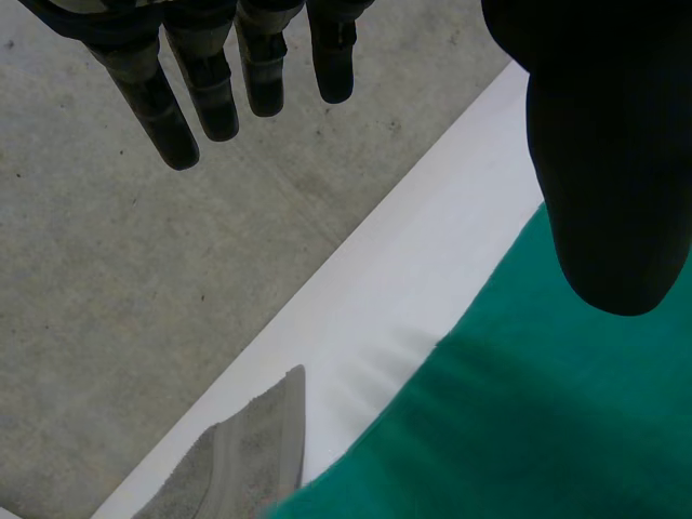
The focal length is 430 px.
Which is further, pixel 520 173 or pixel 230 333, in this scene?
pixel 230 333

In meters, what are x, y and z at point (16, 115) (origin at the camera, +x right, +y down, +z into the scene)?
(-0.418, -0.187, 0.532)

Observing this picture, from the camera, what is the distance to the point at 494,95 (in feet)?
2.309

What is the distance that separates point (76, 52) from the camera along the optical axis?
55.2 cm

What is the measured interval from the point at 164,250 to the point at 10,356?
0.760 feet

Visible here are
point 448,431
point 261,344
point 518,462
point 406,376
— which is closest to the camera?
point 518,462

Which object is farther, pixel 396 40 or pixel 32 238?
pixel 396 40

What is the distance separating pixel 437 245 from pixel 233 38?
1.480 ft

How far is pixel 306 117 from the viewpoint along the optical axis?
0.670 meters

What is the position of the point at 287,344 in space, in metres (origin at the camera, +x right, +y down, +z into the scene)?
(-0.074, 0.101, 0.526)

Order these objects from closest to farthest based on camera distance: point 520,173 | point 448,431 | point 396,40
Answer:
point 448,431, point 520,173, point 396,40

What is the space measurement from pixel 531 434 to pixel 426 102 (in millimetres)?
662

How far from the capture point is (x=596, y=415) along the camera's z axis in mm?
184

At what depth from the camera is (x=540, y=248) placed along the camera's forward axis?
0.301 metres

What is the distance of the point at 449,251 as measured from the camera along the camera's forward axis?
0.400m

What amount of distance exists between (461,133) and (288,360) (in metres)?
0.452

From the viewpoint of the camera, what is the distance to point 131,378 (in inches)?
23.55

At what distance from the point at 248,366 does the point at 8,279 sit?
0.325m

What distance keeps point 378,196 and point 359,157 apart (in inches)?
2.87

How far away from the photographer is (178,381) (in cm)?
62.2

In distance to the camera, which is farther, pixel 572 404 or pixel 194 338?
pixel 194 338

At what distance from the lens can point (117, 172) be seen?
57.7 centimetres

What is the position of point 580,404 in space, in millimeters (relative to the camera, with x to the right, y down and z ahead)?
(107, 65, 193)
